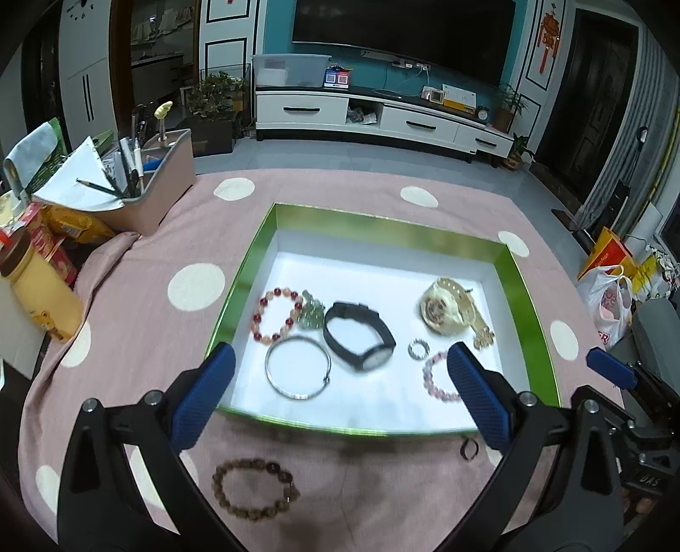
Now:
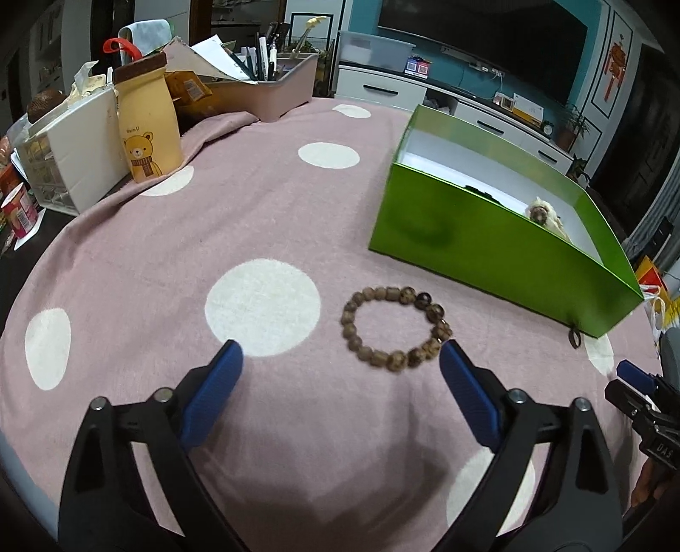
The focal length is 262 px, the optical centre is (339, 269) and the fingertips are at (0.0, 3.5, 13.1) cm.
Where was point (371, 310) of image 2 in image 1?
[233, 476]
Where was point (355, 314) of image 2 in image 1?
[221, 481]
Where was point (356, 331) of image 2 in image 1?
[224, 494]
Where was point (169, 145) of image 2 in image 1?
[66, 308]
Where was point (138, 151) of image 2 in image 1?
[45, 326]
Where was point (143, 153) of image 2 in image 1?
[48, 326]
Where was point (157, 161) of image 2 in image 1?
[62, 328]
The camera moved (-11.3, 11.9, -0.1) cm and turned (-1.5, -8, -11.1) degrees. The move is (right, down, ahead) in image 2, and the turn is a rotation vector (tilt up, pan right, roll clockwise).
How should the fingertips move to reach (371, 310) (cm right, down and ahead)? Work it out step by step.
Match in image 1: (233, 476)
Lens distortion: too large to triangulate
Depth ≈ 16.3 cm
Right of the camera = (x − centre x) × depth / focal length = (371 − 339) × 16.3 / 262 = 2.0 cm
Down from the camera = (y − centre y) × depth / focal length = (310 − 269) × 16.3 / 262 = 2.6 cm
Offset = (right, down, depth) − fingertips = (2.0, 2.6, 16.3) − (0.0, 3.5, 13.1) = (2.0, -0.9, 3.2) cm
Between the fingers? no
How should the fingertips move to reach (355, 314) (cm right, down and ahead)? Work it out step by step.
Match in image 1: (221, 481)
Lens distortion: too large to triangulate
Depth ≈ 15.9 cm
Right of the camera = (x − centre x) × depth / focal length = (355 − 339) × 15.9 / 262 = 1.0 cm
Down from the camera = (y − centre y) × depth / focal length = (314 − 269) × 15.9 / 262 = 2.7 cm
Offset = (right, down, depth) − fingertips = (1.0, 2.7, 15.9) − (0.0, 3.5, 13.1) = (1.0, -0.8, 2.8) cm
Between the fingers? no
